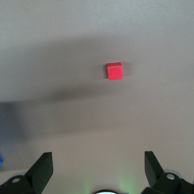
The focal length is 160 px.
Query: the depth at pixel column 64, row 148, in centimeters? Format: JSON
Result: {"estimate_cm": 52.7}
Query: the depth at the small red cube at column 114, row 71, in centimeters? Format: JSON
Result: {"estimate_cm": 37.6}
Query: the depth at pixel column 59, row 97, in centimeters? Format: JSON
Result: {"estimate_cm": 44.8}
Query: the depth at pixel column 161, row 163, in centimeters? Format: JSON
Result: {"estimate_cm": 54.2}
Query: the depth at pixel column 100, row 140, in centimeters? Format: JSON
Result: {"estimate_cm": 50.7}
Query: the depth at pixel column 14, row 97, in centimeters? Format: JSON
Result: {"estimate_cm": 45.4}
